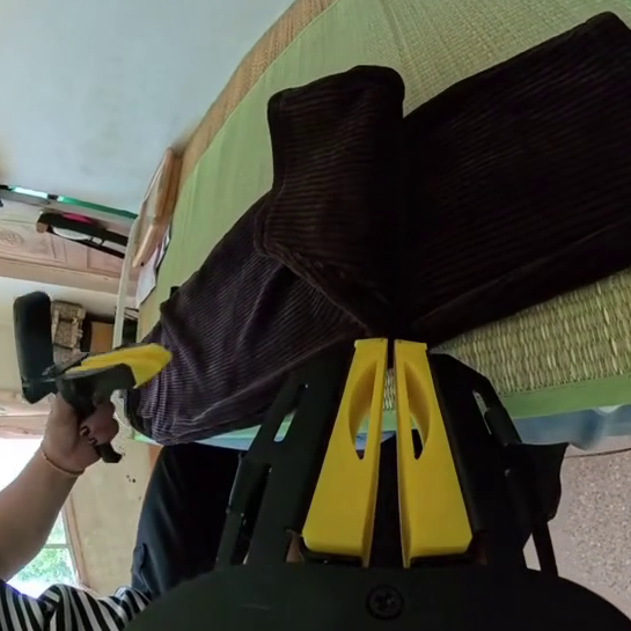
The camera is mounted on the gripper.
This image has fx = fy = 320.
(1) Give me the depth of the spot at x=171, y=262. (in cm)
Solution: The depth is 97.2 cm.
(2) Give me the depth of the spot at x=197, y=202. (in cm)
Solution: The depth is 84.6 cm.
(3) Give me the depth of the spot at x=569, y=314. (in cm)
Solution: The depth is 13.5 cm.
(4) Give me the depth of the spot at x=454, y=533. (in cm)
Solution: The depth is 5.3 cm.
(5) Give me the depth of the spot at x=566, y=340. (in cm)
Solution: The depth is 13.3 cm.
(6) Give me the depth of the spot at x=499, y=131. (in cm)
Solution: The depth is 17.9 cm.
